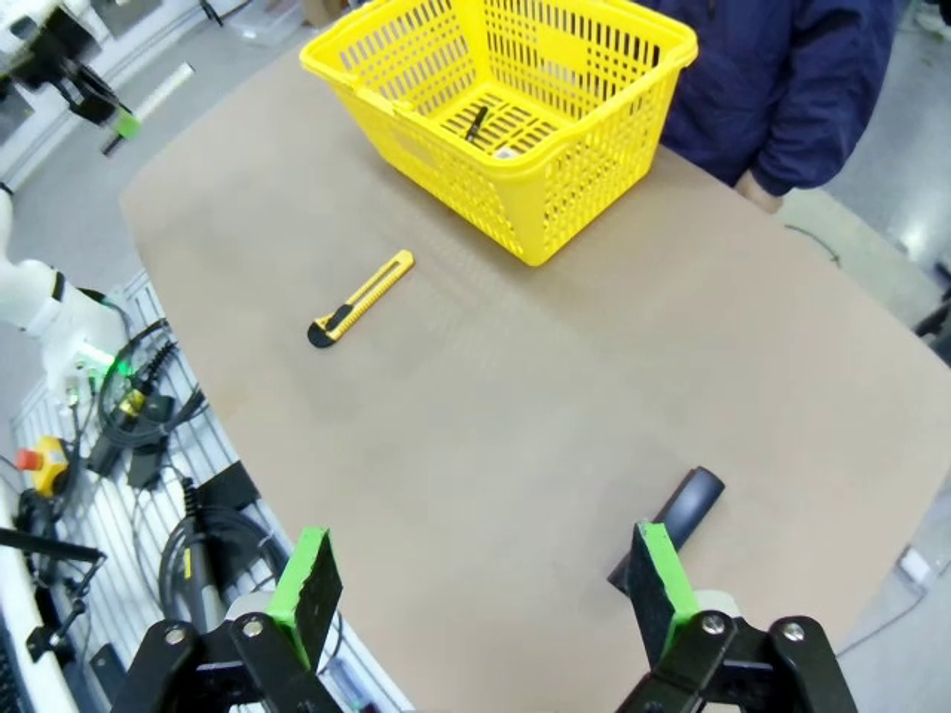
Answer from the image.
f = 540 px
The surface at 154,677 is 387 millimeters above the table.
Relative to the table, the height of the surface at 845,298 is 0 millimeters.
